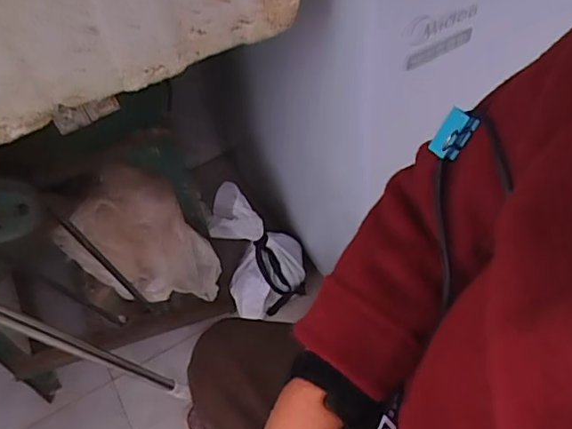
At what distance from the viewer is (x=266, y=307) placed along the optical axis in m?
1.111

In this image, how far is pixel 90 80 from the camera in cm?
47.3

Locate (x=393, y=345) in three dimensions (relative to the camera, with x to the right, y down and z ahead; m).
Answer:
(0.074, 0.090, 0.371)

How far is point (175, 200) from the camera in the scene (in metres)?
0.912

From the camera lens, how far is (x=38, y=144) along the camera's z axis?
70.4 centimetres

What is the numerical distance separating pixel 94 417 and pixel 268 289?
1.384 ft

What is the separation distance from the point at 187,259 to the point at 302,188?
0.968 feet

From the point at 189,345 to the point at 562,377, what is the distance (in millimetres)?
1072

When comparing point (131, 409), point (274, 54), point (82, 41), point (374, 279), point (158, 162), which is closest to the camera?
point (374, 279)

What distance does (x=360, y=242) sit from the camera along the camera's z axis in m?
0.414

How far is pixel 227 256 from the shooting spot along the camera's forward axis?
1147 mm

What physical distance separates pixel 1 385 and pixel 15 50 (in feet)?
3.085

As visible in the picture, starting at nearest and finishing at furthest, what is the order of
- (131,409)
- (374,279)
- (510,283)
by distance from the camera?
(510,283) < (374,279) < (131,409)

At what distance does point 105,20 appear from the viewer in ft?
1.448

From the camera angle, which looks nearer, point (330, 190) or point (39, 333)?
point (39, 333)

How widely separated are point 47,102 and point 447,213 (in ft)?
1.121

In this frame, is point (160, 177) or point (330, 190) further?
point (330, 190)

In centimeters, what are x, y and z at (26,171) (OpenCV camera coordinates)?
(-33.2, -5.5, 71.1)

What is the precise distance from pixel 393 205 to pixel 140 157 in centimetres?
50.4

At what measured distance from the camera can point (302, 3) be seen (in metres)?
0.533

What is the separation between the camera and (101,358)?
31.58 inches

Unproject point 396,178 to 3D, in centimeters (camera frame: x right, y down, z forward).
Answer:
(8.6, -2.8, 42.0)

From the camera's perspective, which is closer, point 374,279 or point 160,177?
point 374,279
